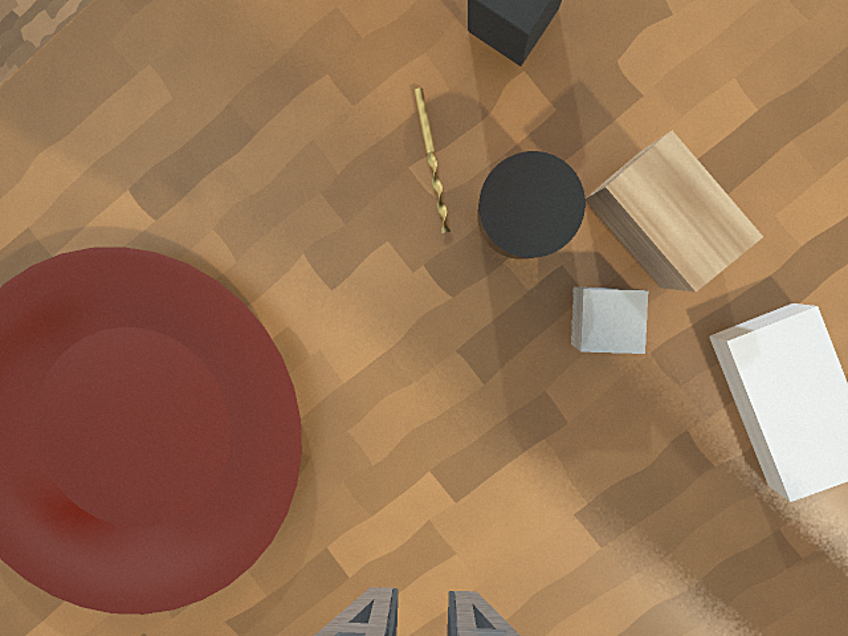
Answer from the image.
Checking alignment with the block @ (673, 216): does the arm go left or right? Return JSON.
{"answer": "right"}
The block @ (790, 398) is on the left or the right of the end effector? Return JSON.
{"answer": "right"}
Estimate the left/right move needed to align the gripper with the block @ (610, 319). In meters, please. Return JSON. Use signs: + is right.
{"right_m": 0.074}
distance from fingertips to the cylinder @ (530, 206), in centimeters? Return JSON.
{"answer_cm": 15.1}
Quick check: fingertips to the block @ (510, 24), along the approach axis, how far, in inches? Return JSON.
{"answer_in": 4.7}
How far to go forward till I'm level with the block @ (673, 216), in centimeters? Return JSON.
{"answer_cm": 11.1}
